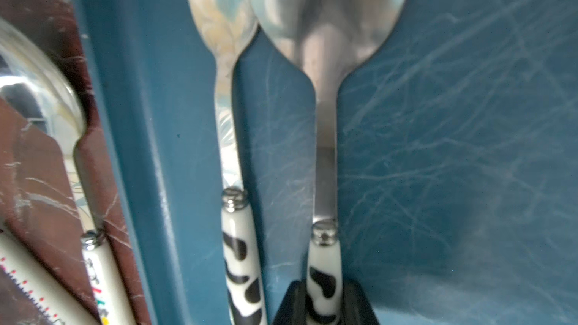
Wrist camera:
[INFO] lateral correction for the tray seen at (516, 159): right
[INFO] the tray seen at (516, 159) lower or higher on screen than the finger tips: higher
